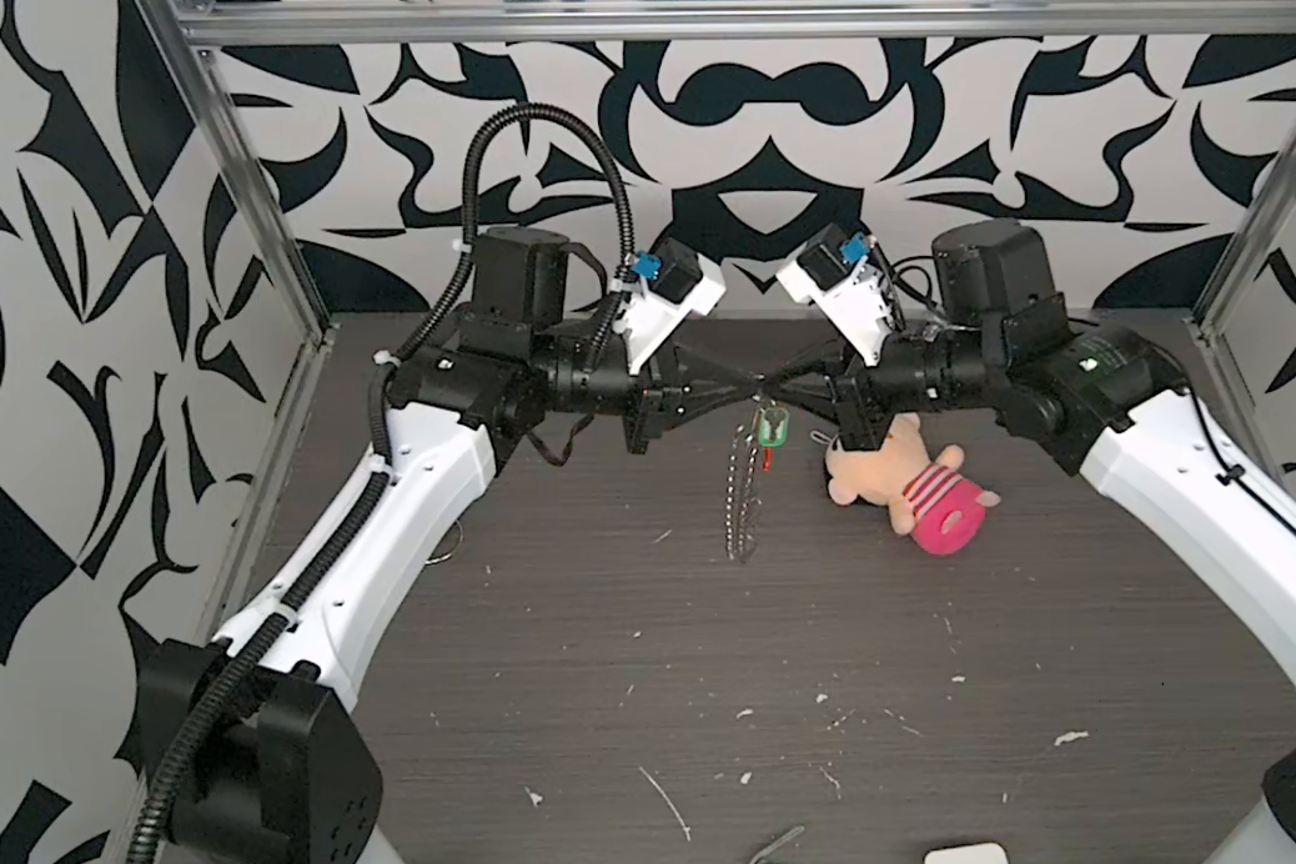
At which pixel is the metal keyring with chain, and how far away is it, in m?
(742, 457), 0.791 m
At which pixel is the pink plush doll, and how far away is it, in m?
(929, 501), 0.987 m
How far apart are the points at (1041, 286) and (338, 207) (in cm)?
89.9
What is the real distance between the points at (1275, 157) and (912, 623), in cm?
70.4
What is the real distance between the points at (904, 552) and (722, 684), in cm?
23.7
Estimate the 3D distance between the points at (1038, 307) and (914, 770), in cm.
49.3
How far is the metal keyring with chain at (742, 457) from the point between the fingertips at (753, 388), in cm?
8.1
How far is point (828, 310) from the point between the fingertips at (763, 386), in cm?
10.8
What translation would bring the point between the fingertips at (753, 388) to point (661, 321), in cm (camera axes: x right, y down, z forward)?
-6.7, -4.5, -7.4
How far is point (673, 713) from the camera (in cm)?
90.2
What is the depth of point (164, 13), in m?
0.935
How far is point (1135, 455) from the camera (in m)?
0.520
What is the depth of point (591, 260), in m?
0.649
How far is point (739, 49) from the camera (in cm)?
100.9
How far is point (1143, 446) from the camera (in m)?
0.522
